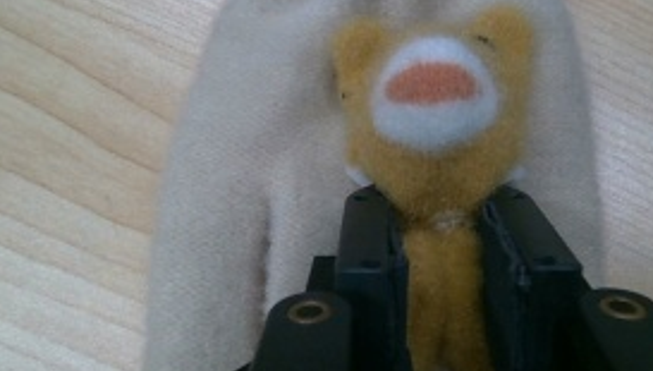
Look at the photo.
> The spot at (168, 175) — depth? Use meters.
approx. 0.123 m
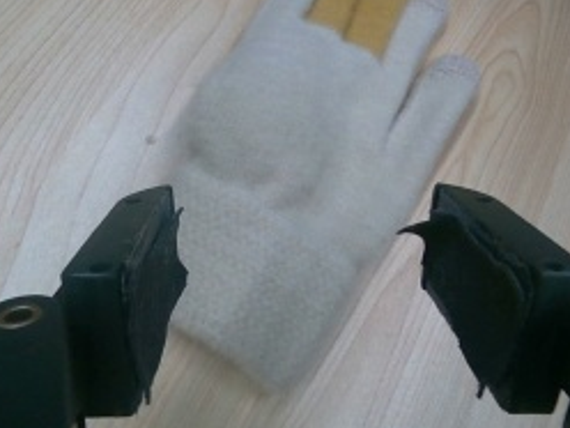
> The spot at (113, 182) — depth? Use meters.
approx. 0.187 m
